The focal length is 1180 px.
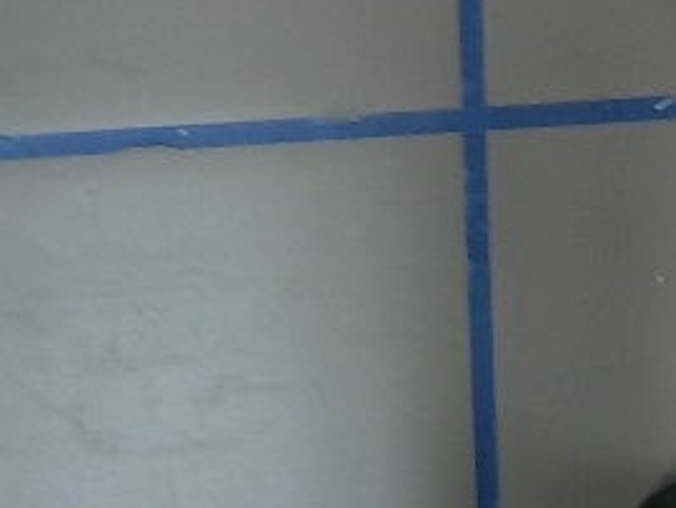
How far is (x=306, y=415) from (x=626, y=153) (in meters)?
0.169

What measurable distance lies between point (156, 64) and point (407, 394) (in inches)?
6.66

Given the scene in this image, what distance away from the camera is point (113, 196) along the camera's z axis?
47.9 cm

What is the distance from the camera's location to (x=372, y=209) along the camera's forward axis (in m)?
0.479

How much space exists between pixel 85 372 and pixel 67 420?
0.072ft

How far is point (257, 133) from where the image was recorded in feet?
1.564

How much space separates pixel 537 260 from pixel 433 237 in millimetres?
44

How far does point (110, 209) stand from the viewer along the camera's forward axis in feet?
1.573

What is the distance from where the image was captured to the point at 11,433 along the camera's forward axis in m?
0.487

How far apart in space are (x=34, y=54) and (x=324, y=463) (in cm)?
20.4

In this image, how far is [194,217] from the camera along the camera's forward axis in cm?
47.9

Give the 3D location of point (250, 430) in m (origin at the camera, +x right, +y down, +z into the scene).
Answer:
(-0.036, 0.074, 0.487)

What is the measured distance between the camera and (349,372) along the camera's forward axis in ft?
1.590

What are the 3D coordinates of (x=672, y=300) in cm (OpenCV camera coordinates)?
(13.7, 1.9, 48.2)

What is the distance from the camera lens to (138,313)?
483mm

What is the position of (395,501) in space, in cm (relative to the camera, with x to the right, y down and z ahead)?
(2.4, 10.4, 48.9)

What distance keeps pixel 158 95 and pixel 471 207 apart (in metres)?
0.134

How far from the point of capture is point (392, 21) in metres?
0.473
